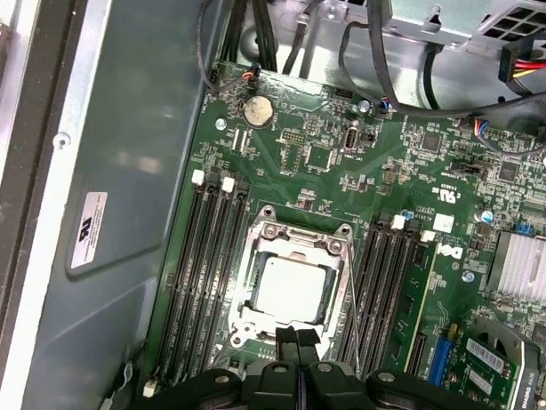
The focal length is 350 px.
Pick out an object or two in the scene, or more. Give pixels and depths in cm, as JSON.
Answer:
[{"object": "silvery cpu cover", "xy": [293, 289], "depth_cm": 24.0}]

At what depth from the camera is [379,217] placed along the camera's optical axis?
0.23 m

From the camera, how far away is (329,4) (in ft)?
0.83

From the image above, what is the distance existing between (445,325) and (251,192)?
16.7 centimetres

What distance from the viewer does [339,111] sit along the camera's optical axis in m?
0.25

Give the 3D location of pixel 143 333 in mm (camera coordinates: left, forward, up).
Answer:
(92, 249, -92)

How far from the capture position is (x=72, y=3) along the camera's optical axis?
0.324ft

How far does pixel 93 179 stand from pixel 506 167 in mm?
258

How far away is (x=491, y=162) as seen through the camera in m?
0.24

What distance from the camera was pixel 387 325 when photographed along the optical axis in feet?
0.80

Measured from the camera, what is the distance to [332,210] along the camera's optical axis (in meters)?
0.25

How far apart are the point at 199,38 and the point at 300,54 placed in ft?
0.28

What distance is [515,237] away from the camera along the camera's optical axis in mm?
236

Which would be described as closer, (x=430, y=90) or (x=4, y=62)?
(x=430, y=90)

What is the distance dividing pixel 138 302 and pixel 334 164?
163 millimetres

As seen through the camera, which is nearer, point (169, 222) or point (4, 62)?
point (169, 222)

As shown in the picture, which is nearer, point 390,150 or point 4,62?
point 390,150

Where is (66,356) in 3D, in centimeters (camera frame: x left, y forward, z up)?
(8.8, 14.8, -6.4)
